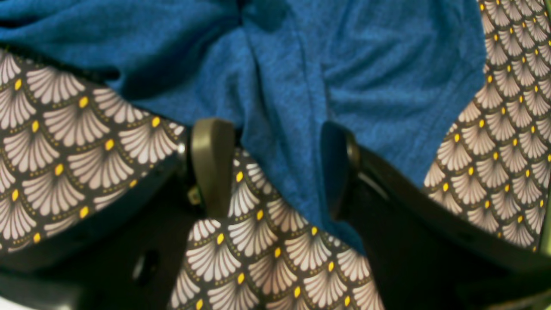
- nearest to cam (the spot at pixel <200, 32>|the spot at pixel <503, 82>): the spot at pixel <200, 32>
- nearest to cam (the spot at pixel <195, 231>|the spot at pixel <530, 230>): the spot at pixel <195, 231>
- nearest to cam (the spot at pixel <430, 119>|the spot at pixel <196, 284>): the spot at pixel <196, 284>
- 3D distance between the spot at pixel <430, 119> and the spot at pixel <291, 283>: 6.0 inches
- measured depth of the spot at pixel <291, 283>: 5.9 inches
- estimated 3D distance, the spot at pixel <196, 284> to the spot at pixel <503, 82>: 11.0 inches
